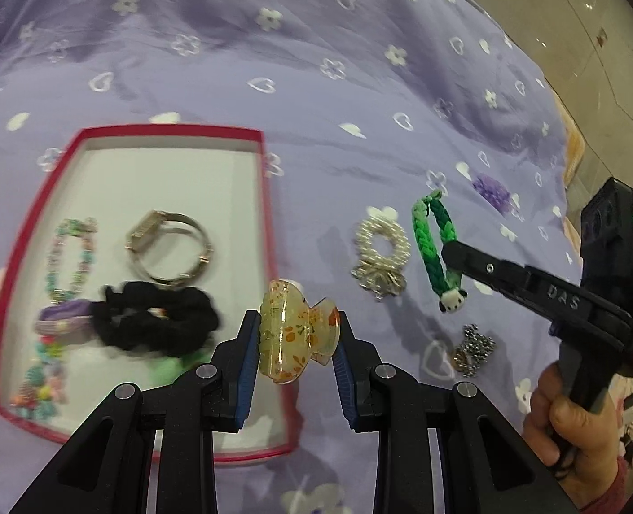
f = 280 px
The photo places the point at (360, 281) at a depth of 23.5 cm.
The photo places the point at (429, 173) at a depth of 36.9 cm.
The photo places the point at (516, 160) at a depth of 53.8 cm.
